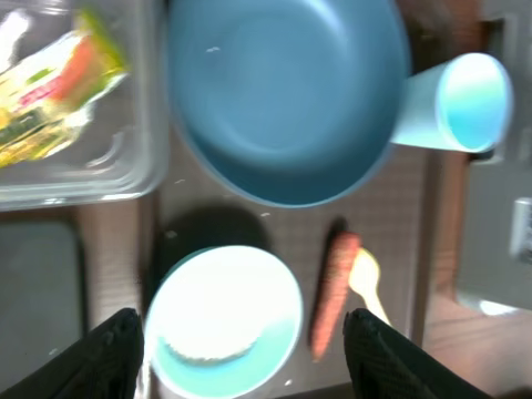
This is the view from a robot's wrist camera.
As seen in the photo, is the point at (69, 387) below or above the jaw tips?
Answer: Below
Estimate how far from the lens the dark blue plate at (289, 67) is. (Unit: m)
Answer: Approximately 0.313 metres
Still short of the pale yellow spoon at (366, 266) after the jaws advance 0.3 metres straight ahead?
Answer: No
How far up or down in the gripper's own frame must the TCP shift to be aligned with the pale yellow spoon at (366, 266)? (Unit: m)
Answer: Down: 0.143 metres
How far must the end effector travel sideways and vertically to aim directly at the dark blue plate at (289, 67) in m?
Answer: Right: 0.041 metres; up: 0.039 metres
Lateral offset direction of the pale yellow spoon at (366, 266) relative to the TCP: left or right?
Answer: Right
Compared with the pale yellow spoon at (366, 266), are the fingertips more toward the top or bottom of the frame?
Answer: Bottom
